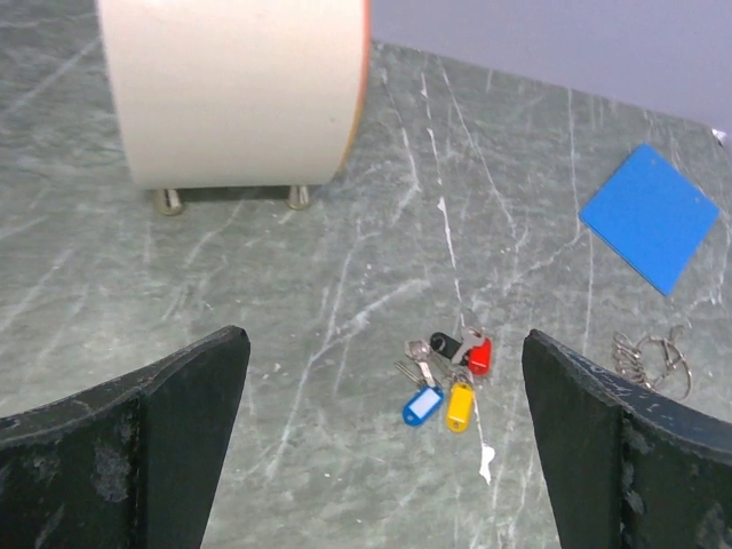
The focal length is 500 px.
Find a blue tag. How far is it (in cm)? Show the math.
Position in the image: (423, 405)
Edges: (405, 422), (440, 387)
Size in pixels = sqrt((440 - 405)**2 + (422 - 387)**2) = 49 px
Physical size ~ 4.8 cm
Depth = focal length * physical size / size in pixels = 500 * 4.8 / 49 = 49.0 cm
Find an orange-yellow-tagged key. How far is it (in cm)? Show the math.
Position in the image: (460, 395)
Edges: (454, 431), (465, 382)
Size in pixels = sqrt((465 - 454)**2 + (431 - 382)**2) = 50 px
Physical size ~ 4.8 cm
Depth = focal length * physical size / size in pixels = 500 * 4.8 / 50 = 48.0 cm
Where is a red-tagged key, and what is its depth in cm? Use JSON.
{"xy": [480, 355], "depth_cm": 50.6}
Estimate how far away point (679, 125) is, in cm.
89.1
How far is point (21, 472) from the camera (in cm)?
6.1
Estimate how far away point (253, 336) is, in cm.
44.5
